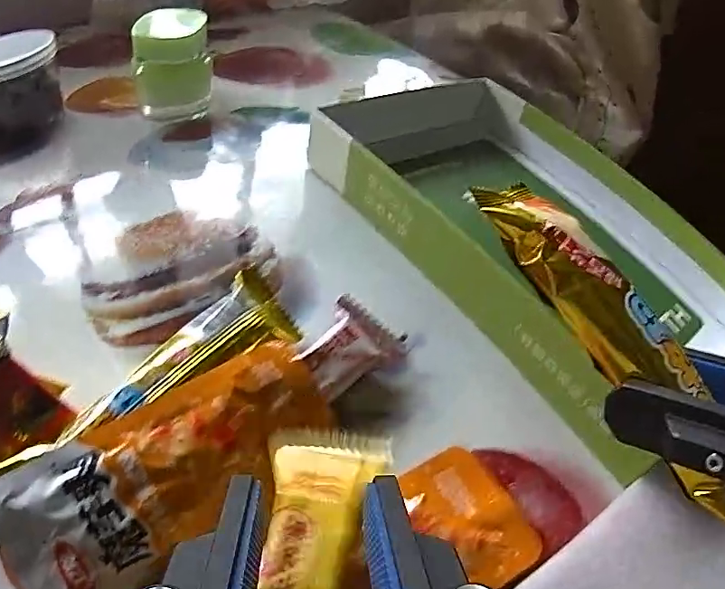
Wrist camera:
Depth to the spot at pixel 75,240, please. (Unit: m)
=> about 0.253 metres
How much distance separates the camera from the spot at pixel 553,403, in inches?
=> about 8.8 inches
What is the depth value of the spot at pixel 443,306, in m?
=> about 0.256 metres
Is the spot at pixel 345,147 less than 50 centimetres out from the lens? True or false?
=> true
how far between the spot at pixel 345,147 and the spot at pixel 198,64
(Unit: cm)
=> about 13.4 centimetres
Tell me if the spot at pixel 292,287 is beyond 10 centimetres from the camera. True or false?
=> true
